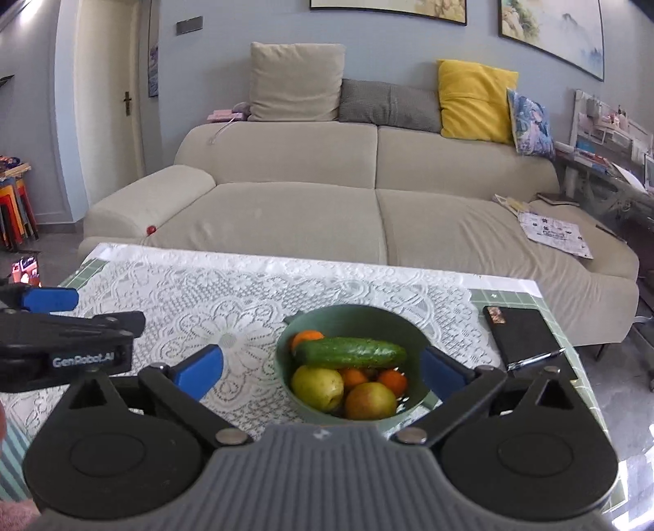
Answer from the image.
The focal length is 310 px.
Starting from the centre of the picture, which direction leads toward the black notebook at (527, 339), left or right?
Right.
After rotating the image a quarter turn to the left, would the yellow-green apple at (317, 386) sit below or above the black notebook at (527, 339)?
Below.
